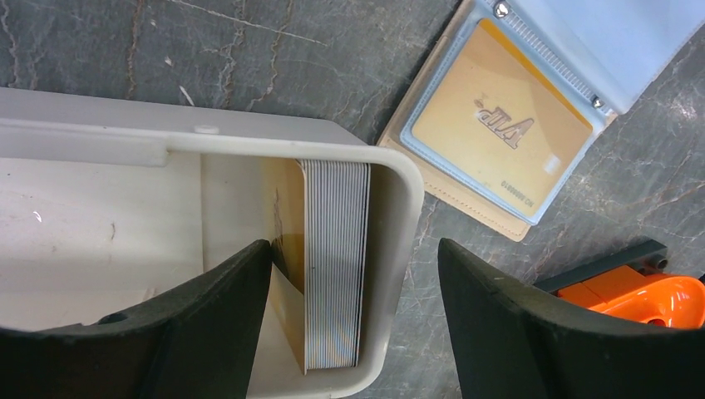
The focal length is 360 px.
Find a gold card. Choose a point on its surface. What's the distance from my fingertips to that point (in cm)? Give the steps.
Where the fingertips would meet: pixel (353, 245), depth ~ 14.9 cm
Gold card: pixel (498, 122), depth ~ 15.7 cm
Forward = object depth - fingertip depth = 15.7 - 14.9 = 0.8 cm
Right of the fingertips ~ 6.3 cm
Down from the fingertips ~ -5.3 cm
Total distance = sqrt(forward**2 + right**2 + down**2) = sqrt(0.8**2 + 6.3**2 + (-5.3)**2) = 8.3 cm
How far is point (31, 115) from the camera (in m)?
0.09
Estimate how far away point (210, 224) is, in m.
0.16
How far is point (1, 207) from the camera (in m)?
0.13
